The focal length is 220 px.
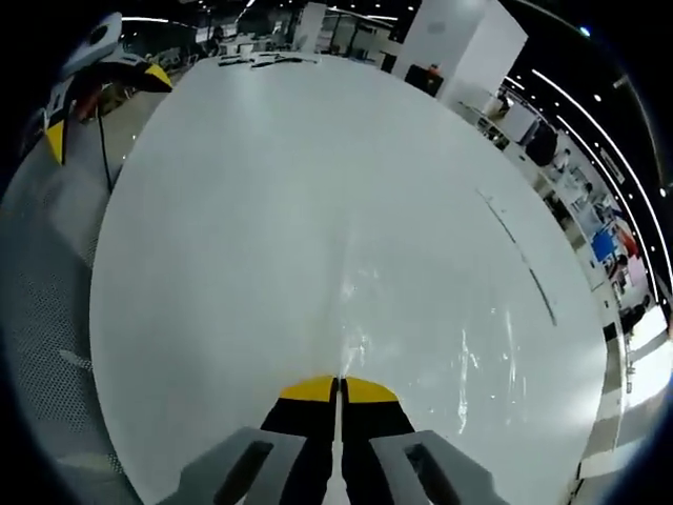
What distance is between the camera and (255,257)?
0.561 ft

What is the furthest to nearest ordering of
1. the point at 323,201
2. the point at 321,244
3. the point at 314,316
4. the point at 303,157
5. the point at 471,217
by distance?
the point at 471,217 > the point at 303,157 > the point at 323,201 > the point at 321,244 > the point at 314,316

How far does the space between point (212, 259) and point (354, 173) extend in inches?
7.64

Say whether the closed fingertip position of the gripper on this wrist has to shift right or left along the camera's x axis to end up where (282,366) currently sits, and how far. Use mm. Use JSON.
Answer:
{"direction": "left", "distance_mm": 49}

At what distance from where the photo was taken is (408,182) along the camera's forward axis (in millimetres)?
280

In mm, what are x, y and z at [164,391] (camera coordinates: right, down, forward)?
(-122, 85, 102)

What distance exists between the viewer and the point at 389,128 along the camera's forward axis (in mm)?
374

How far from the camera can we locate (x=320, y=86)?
446 millimetres

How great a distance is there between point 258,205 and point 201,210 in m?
0.058

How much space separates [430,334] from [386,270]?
7.0 centimetres

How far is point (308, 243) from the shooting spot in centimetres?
19.0

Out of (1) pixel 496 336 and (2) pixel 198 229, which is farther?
(1) pixel 496 336

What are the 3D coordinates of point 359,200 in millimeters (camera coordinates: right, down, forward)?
(23, -78, 234)

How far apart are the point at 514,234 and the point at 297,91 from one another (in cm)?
57.1

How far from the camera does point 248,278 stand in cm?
16.1

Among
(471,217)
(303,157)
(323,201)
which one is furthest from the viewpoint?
(471,217)

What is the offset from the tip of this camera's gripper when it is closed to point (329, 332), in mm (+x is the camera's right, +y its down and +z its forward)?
(-17, -10, 30)

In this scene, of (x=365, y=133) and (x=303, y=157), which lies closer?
(x=303, y=157)

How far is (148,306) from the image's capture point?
4.96 inches

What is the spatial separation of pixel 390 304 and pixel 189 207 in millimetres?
211

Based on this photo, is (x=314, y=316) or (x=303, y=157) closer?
(x=314, y=316)

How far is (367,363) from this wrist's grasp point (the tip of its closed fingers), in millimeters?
31

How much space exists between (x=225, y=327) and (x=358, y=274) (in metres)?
0.115

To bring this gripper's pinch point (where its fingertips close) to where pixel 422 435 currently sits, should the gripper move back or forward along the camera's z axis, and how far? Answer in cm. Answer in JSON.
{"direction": "back", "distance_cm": 7.4}

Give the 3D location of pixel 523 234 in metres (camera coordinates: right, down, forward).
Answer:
(0.386, -0.078, 0.337)

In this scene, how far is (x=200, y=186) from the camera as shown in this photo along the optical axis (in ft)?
0.629

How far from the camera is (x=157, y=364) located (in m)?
0.110
